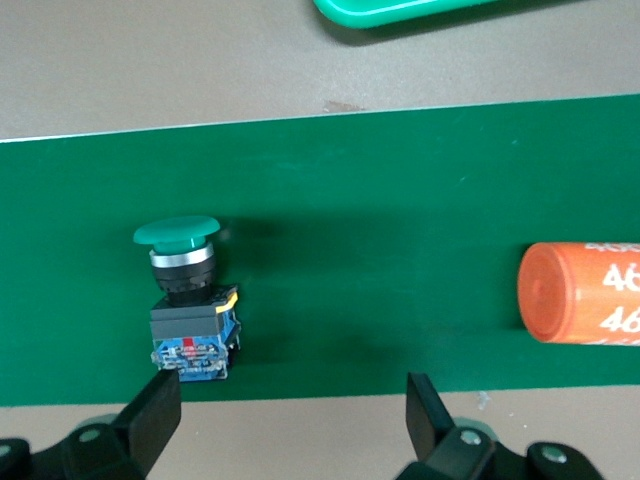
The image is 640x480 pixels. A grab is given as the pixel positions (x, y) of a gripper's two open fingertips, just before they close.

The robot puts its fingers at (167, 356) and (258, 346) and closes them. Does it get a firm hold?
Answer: Yes

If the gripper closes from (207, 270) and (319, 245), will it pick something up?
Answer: No

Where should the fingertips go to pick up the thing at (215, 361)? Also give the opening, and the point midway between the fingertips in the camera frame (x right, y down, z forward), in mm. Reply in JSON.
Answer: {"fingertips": [[148, 300], [256, 283]], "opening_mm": 56, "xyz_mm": [-60, 25, 192]}

